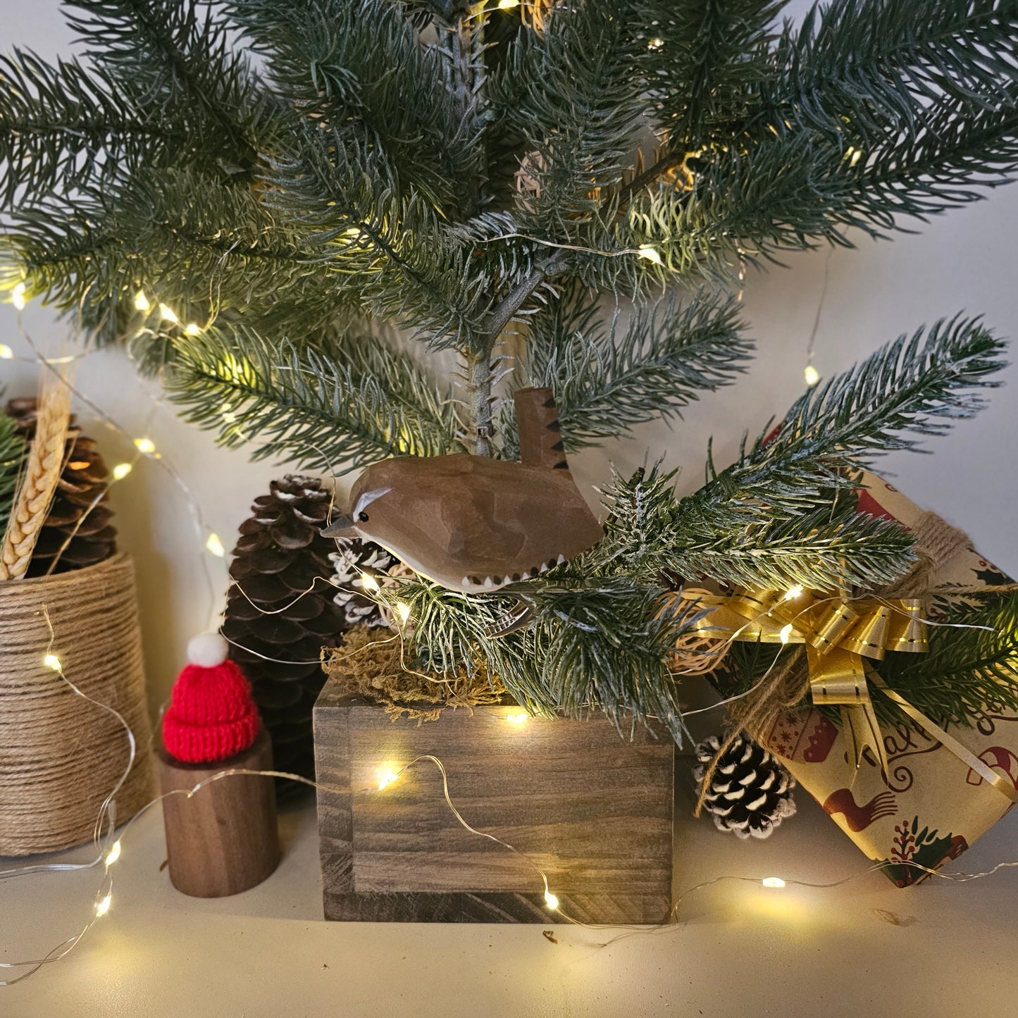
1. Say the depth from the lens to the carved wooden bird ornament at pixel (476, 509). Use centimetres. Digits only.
34.1
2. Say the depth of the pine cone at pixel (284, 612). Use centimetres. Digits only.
47.1
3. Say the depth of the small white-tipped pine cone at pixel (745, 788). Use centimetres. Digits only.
44.5
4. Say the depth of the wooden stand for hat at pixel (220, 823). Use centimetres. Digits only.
41.6
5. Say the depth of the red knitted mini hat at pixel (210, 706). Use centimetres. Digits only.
42.0
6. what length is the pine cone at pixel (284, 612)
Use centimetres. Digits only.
12.6
